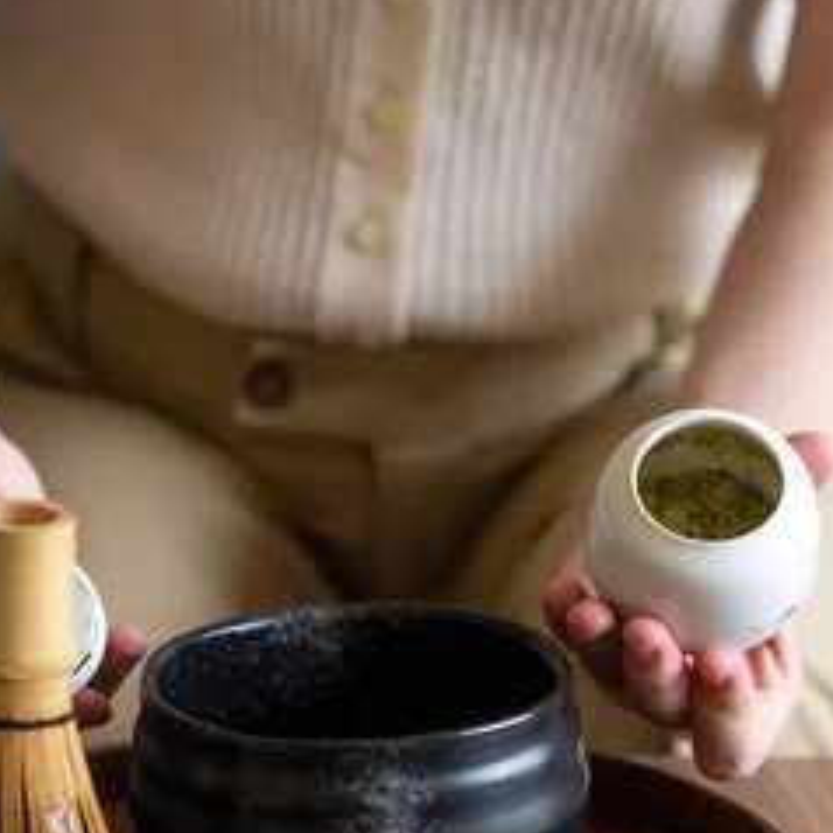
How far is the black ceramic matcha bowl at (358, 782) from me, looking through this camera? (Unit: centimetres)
109.2 cm.
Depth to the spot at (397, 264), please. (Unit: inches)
59.7 in.
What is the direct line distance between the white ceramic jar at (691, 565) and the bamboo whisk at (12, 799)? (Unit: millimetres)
202 mm.
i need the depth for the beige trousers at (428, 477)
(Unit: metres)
1.563 m.
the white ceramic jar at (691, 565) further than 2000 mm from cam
No.
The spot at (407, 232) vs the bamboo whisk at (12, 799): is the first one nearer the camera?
No.
